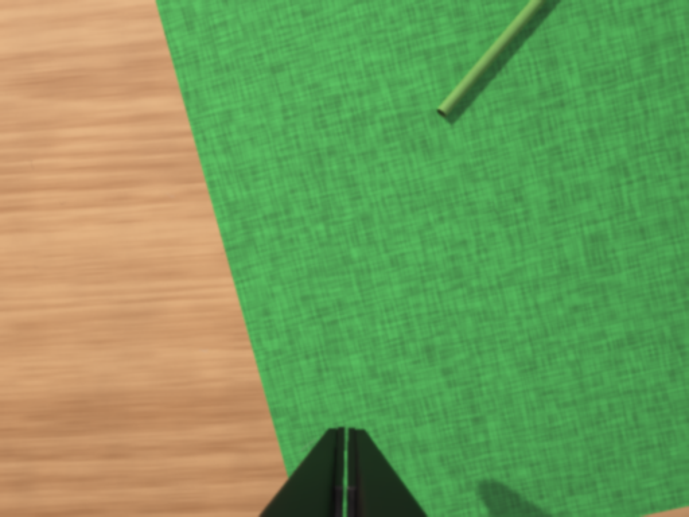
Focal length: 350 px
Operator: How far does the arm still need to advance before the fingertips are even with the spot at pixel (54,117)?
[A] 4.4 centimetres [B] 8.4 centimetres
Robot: [B]
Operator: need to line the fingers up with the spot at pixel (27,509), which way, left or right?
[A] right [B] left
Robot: [B]
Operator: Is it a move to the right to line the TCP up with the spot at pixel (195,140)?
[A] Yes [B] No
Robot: [B]
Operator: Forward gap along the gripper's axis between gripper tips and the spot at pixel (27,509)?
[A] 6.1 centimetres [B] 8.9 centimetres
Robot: [B]
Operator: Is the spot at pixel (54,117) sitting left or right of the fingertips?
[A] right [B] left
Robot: [B]
